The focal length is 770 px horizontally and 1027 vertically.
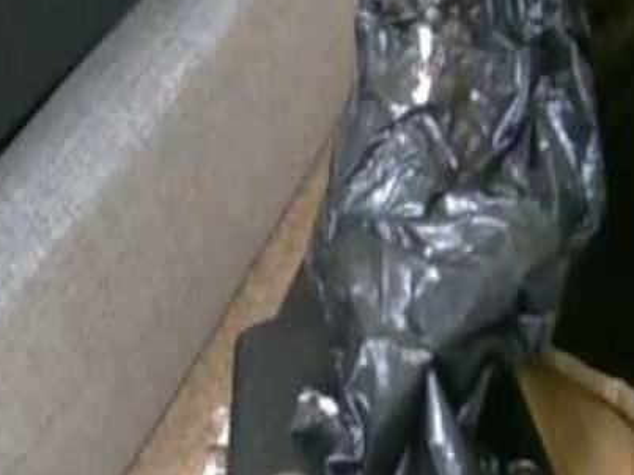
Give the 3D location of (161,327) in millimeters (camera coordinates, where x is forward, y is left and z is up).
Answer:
(425, 88, -39)

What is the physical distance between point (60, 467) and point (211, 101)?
16.6 cm

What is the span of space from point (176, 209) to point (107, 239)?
51mm

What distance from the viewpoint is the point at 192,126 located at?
15.40 inches

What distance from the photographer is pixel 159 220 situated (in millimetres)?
390

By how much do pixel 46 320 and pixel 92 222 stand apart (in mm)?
40

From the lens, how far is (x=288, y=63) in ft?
1.481

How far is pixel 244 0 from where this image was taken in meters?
0.400

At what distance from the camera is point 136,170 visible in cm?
36.2

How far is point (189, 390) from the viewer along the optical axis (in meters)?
0.476

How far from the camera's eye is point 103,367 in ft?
1.280

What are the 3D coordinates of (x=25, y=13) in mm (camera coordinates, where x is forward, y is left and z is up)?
(324, 125, 72)

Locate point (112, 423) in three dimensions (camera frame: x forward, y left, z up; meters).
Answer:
(0.415, 0.115, -0.079)

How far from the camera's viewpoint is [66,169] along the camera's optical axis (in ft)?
1.123

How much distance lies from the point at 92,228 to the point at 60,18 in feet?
0.237

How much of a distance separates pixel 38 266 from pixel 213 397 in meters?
0.175

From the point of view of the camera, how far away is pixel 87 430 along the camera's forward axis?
0.396 m
